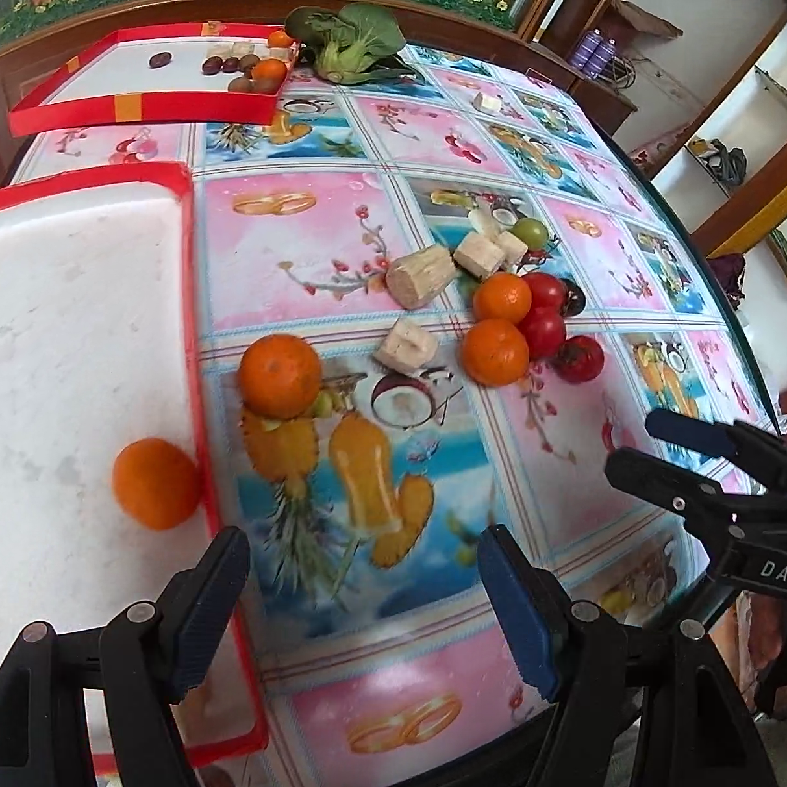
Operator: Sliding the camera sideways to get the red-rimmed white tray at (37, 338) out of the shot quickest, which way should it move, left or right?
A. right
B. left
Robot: A
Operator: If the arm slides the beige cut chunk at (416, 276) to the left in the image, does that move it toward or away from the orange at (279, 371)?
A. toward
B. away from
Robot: A
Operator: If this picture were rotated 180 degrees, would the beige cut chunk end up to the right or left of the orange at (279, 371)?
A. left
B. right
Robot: A
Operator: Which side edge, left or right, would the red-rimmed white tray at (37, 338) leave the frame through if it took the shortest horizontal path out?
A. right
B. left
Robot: B
